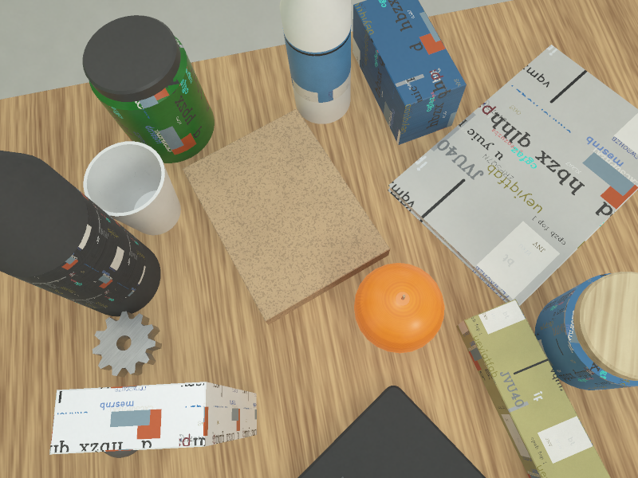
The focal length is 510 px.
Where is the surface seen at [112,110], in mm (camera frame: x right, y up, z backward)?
(-182, 114, -452)

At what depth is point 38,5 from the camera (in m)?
1.575

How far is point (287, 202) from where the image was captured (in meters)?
0.499

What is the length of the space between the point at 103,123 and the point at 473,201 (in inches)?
15.87

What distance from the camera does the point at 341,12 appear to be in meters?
0.415

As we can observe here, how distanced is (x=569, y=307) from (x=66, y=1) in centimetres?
171.3

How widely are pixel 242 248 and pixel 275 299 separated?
0.060 meters

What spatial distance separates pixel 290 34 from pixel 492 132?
22.8cm

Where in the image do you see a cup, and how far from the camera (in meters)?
(132,186), 0.511 meters

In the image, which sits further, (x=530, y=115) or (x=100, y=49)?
(x=530, y=115)

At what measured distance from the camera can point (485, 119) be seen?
20.76 inches

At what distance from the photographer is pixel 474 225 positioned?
491 millimetres

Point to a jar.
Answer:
(149, 86)

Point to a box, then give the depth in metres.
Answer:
(151, 417), 0.293 metres

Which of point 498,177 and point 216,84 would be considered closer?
point 498,177

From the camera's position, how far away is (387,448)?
0.431 metres

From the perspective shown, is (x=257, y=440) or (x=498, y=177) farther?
(x=498, y=177)

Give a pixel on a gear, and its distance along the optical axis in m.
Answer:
(118, 339), 0.470 m

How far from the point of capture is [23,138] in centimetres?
56.4

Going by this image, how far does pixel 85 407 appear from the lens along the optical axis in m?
0.296

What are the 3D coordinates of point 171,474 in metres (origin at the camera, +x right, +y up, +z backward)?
(-0.128, -0.204, -0.445)
